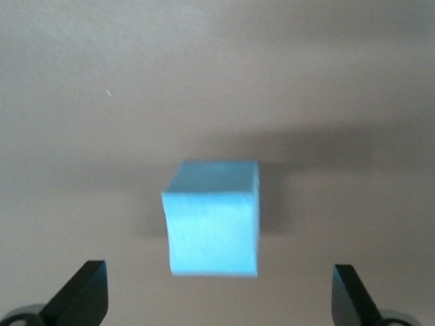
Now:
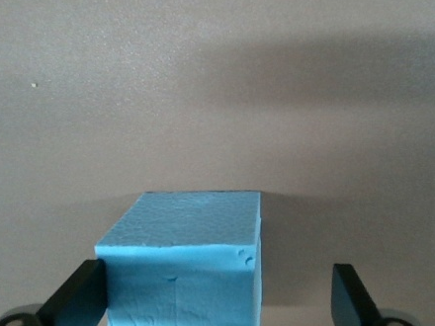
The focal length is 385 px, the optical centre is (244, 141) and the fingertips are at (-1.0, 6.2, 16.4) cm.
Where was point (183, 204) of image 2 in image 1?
[208, 169]
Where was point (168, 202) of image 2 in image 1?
[198, 167]
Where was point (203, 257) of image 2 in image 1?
[223, 200]
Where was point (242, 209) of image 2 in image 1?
[247, 173]
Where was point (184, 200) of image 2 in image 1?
[208, 166]
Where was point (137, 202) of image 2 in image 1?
[178, 167]
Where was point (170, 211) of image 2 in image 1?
[200, 173]
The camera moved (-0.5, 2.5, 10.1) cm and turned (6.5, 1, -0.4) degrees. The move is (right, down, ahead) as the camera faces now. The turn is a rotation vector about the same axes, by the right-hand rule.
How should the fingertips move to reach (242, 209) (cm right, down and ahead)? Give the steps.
Match in image 1: (247, 173)
Lens distortion: small
Corrected for the turn = (247, 173) rotated by (-6.5, -1, 0.4) degrees = (240, 218)
Shift in y = 218 - 209 = 9 px, too small to triangulate
Depth by eye ≈ 16.2 cm
Right of the camera = (x - centre x) · depth / focal length = (242 - 244) · 16.2 / 385 = -0.1 cm
Down from the camera = (y - centre y) · depth / focal length = (209 - 141) · 16.2 / 385 = 2.9 cm
From the fingertips = (right, down, depth) - fingertips = (-0.1, 2.9, 16.2) - (-1.0, 6.2, 16.4) = (0.9, -3.3, -0.2) cm
Would the fingertips close on that exact spot? no
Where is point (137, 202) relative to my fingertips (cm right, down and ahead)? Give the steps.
Match in image 1: (178, 167)
Lens distortion: small
Corrected for the turn = (178, 167) rotated by (-6.5, -1, 0.4) degrees = (170, 211)
Shift in x = 170 - 137 = 33 px
Pixels from centre = 170 - 244 = -74 px
Depth = (focal length · move right - pixels from centre · move ahead) / shift = (385 · (-0.5) - (-74) · 10.1) / 33 = (-192.5 - (-747.4)) / 33 = 554.9 / 33 = 16.8 cm
Right of the camera = (x - centre x) · depth / focal length = (137 - 244) · 16.8 / 385 = -4.7 cm
Down from the camera = (y - centre y) · depth / focal length = (202 - 141) · 16.8 / 385 = 2.7 cm
From the fingertips = (right, down, depth) - fingertips = (-4.7, 2.7, 16.8) - (-1.0, 6.2, 16.4) = (-3.7, -3.5, 0.4) cm
Would the fingertips close on that exact spot? no
